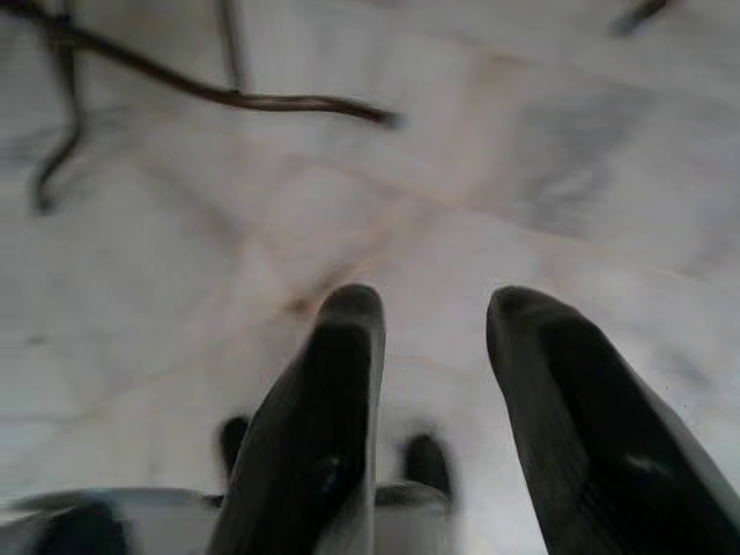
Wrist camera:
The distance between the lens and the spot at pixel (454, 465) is 0.592 m.
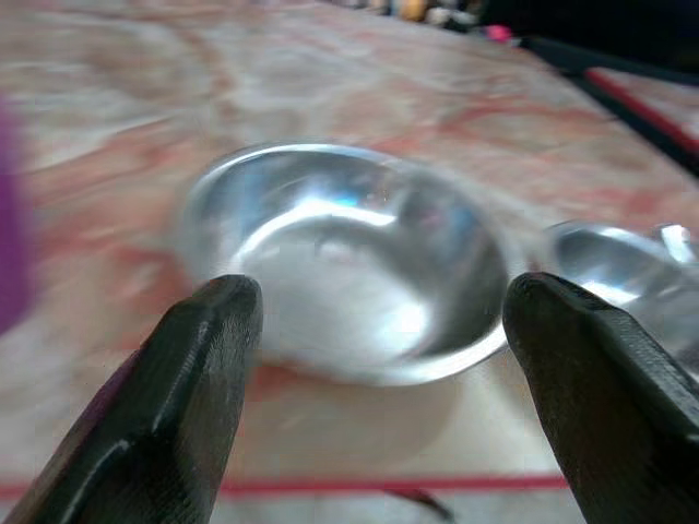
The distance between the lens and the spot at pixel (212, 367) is 0.068 m.
